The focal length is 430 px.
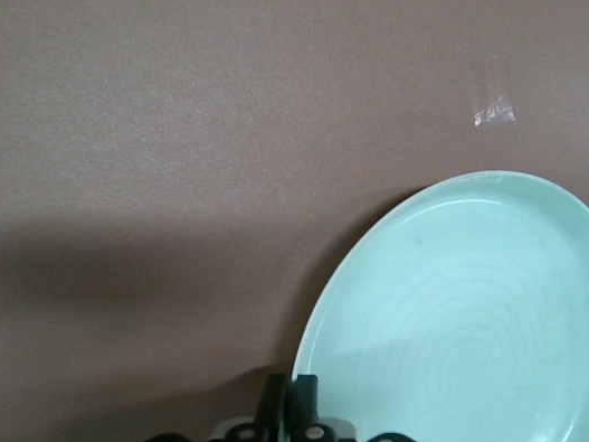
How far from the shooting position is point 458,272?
0.590 ft

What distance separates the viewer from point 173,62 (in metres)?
0.15

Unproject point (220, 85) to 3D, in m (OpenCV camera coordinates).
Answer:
(-0.026, -0.048, 0.156)

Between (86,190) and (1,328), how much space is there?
5.0cm

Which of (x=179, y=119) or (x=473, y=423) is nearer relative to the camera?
(x=179, y=119)

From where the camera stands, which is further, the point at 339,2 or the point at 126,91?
the point at 339,2

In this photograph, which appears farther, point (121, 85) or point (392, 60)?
point (392, 60)

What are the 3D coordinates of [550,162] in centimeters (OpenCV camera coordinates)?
(12.4, -2.8, 20.4)

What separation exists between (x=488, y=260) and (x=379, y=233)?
56 mm

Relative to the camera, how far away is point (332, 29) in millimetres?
167

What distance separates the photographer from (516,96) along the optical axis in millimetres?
196

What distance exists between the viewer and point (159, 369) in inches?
6.05

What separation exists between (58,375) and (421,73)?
0.18 meters

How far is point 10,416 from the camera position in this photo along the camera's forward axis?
0.14 m

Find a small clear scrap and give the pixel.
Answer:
(493,106)

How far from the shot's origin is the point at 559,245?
19.3 cm

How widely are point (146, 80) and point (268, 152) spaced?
0.05 m

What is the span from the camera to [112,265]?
148 mm
